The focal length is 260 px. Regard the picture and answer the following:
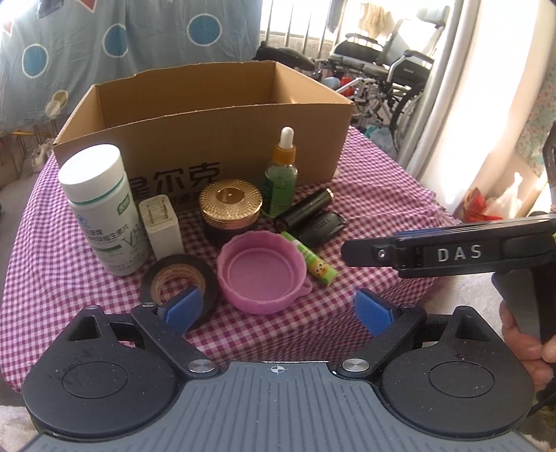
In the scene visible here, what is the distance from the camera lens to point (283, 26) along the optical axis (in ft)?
4.282

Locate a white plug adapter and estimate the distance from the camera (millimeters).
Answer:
[162,226], 184 millimeters

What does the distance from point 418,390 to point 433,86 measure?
1236 mm

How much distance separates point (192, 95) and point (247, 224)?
10.15 inches

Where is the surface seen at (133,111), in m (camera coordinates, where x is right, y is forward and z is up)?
(-0.215, 0.316, 0.176)

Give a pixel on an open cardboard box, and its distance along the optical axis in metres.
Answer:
(222,139), 0.216 metres

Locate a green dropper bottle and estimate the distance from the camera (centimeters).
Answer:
[281, 174], 23.4 centimeters

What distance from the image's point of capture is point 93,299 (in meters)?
0.195

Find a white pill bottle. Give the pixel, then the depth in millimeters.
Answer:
[101,209], 146 millimeters

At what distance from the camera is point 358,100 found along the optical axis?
1.050 m

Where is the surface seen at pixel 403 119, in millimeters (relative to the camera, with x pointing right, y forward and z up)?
(632, 1135, 562)

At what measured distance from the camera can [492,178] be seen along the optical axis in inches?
37.61

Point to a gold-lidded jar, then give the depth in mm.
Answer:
[230, 209], 210 mm

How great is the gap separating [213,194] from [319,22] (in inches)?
71.38

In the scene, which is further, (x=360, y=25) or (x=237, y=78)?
(x=360, y=25)

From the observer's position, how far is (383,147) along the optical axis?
3.967 feet

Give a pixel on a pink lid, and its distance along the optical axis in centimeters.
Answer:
[264, 275], 22.9 centimeters

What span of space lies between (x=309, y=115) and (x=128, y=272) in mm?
221

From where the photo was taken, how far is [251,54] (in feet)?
4.389

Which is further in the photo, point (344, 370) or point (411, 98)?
point (411, 98)

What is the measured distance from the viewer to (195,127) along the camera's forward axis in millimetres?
195

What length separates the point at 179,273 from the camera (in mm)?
205

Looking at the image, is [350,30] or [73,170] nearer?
[73,170]
